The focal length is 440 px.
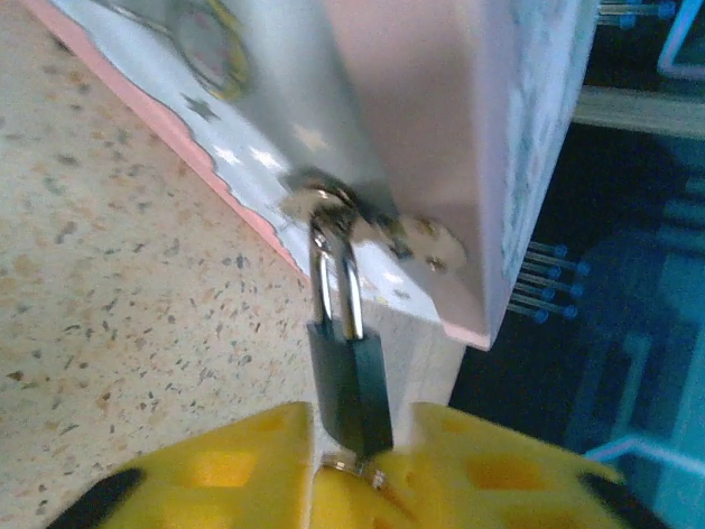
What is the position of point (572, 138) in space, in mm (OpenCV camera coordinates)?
(379, -218, 746)

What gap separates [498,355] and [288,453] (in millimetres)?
692

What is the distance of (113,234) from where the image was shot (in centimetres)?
9.4

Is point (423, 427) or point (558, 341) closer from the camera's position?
point (423, 427)

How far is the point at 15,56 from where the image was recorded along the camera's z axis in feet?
0.231

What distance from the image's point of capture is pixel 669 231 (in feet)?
2.173

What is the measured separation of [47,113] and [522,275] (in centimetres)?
73.0

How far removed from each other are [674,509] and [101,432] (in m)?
0.750

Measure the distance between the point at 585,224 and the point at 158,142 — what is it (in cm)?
74.3

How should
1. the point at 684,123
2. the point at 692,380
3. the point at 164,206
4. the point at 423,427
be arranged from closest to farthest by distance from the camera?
the point at 423,427, the point at 164,206, the point at 692,380, the point at 684,123

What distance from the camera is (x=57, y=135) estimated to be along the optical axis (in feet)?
0.260

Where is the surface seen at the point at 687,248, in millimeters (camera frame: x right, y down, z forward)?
(506, -25, 649)

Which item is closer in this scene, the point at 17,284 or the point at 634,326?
the point at 17,284

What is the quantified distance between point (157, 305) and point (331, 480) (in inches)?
2.37

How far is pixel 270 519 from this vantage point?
0.057 m

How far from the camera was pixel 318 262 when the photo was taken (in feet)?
0.274

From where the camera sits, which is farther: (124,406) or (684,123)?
(684,123)

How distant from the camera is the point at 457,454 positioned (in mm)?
68

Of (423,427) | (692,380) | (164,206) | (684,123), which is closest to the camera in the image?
(423,427)

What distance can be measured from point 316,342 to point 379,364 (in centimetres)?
1.3

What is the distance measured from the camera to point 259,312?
151 millimetres

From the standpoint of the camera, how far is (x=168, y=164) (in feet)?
0.335

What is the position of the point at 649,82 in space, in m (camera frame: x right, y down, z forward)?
(0.456, -0.279, 0.661)
